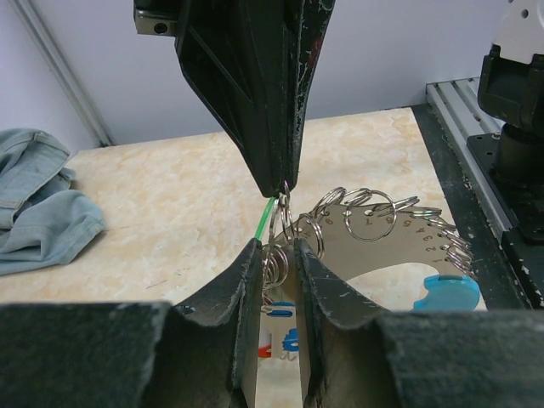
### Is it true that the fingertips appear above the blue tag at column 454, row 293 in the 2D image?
Yep.

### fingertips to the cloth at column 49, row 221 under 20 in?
yep

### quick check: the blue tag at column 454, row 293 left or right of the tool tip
The blue tag at column 454, row 293? right.

